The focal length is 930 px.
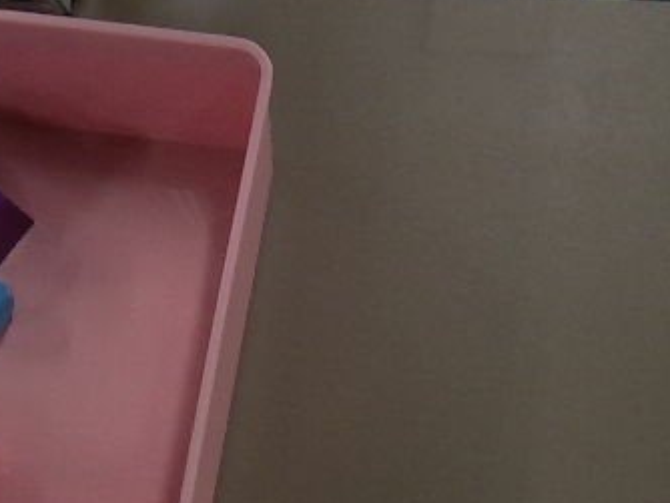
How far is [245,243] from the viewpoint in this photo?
36.7 cm

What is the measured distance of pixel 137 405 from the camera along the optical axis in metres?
0.424

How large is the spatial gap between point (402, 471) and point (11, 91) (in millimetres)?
251

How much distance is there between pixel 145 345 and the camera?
0.430 metres

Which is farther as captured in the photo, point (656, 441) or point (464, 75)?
point (464, 75)

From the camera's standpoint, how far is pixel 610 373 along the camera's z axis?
1.392 ft

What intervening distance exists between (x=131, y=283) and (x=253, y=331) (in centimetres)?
6.3

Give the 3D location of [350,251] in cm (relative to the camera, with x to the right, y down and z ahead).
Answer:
(0.7, 0.0, 43.9)

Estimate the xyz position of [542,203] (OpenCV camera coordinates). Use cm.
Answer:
(9.7, -2.2, 44.3)

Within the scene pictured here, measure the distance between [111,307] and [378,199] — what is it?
137 mm

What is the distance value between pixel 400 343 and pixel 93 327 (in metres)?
0.145

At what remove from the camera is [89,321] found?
434 millimetres

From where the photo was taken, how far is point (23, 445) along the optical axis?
42.2 cm

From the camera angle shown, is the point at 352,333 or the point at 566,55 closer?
the point at 352,333

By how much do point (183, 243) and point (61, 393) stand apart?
91 mm

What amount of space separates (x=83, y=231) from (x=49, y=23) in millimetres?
116

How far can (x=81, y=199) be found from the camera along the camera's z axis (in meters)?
0.449

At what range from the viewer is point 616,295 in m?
0.432

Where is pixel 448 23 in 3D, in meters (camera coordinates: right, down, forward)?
(0.055, -0.112, 0.464)

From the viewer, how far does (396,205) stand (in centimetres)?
44.4
